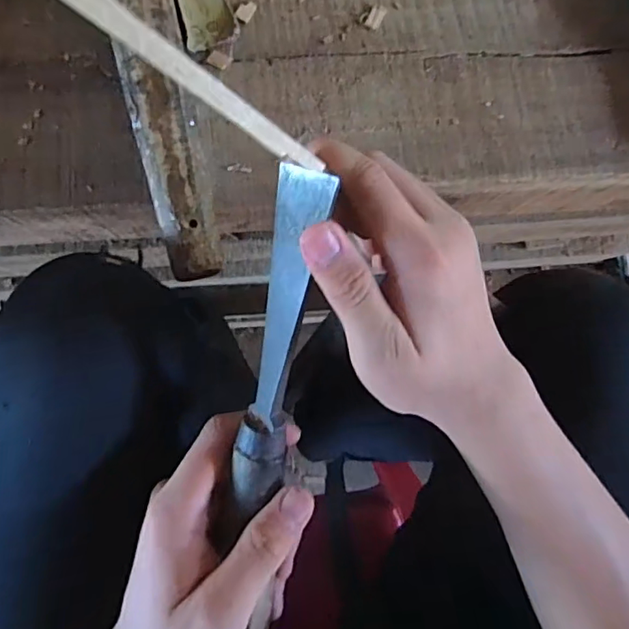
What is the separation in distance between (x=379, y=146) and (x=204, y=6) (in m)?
0.166

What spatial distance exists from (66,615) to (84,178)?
0.245 meters

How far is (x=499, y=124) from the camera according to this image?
0.361m

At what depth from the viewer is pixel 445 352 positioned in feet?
0.735

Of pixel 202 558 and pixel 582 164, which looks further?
pixel 582 164

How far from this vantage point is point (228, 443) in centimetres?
26.7

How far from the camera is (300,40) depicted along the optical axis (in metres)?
0.355

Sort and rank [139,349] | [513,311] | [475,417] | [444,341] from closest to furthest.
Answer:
1. [444,341]
2. [475,417]
3. [139,349]
4. [513,311]

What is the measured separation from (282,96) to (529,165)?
18.2cm

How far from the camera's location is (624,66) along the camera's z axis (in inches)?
14.55

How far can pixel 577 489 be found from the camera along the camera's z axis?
269 millimetres

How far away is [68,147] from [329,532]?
36.9 centimetres

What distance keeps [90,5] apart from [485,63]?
30.9 centimetres

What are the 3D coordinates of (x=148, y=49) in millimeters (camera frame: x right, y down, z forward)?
(-52, -83, 152)

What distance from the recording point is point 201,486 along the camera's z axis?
0.857 feet

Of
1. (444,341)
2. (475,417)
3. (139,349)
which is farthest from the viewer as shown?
(139,349)

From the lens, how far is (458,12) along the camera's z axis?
14.41 inches

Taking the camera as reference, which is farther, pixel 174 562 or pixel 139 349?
pixel 139 349

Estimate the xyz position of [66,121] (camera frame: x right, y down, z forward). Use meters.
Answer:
(-0.171, -0.134, 0.341)

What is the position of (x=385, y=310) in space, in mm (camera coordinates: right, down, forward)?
(28, -3, 213)

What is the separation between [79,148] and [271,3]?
175 mm

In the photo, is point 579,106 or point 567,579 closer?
point 567,579

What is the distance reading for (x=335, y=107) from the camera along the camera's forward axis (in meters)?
0.354
